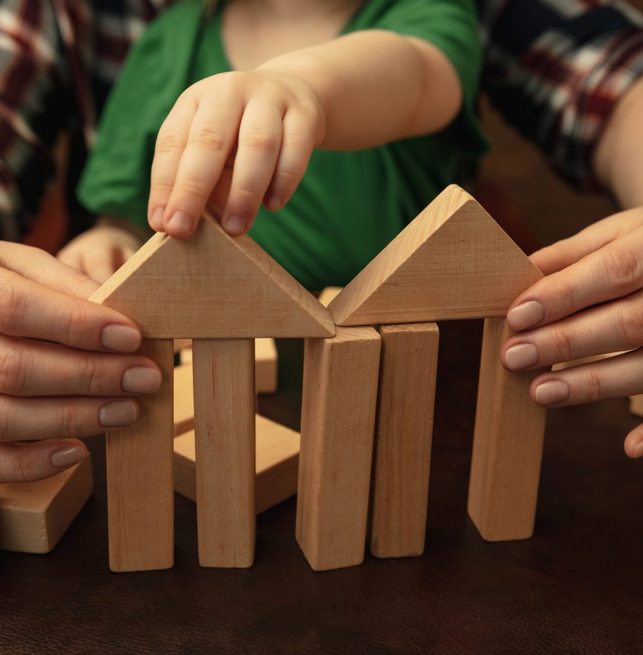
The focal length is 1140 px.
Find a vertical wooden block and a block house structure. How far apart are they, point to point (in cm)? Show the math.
Vertical wooden block: at (338, 445), depth ≈ 44.1 cm
Block house structure: at (336, 392), depth ≈ 43.3 cm
Offset across the image ≈ 2.1 cm
Depth offset = 44.1 − 43.3 = 0.8 cm
Total distance = √(offset across the image² + depth offset²) = √(2.1² + 0.8²) = 2.2 cm
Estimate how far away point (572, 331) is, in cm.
45.0
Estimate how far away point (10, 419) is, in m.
0.438
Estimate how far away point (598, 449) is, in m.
0.533
